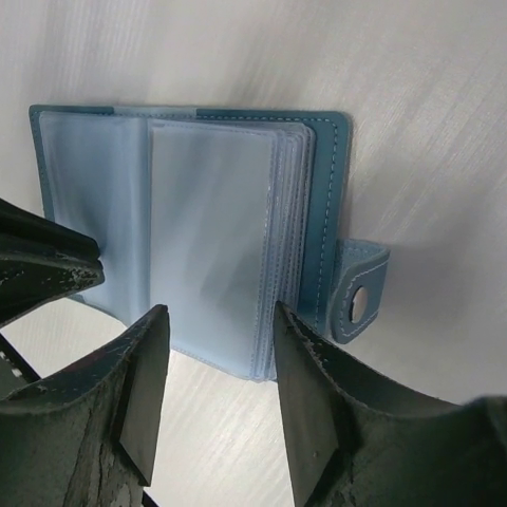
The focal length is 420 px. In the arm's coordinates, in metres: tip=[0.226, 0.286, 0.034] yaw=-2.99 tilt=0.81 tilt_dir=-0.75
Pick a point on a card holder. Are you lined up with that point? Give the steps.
Card holder: at (209, 206)
Spot straight below the gripper: (236, 304)
Offset right in the image ≈ -0.012 m
Offset up in the image ≈ 0.036 m
Image right, in the arm's axes = (cos(yaw), sin(yaw)) = (cos(-2.99), sin(-2.99)) = (-0.989, -0.151)
Image up, in the arm's axes = (-sin(yaw), cos(yaw)) = (0.151, -0.989)
Move = offset right * image right + offset up * image up = -0.012 * (-0.989, -0.151) + 0.036 * (0.151, -0.989) = (0.017, -0.034) m
New position = tip + move = (0.226, 0.286) + (0.017, -0.034) = (0.243, 0.252) m
Distance to move = sqrt(0.017^2 + (-0.034)^2) = 0.038 m
Lined up (within 0.02 m)? 0.038 >= 0.02, so no
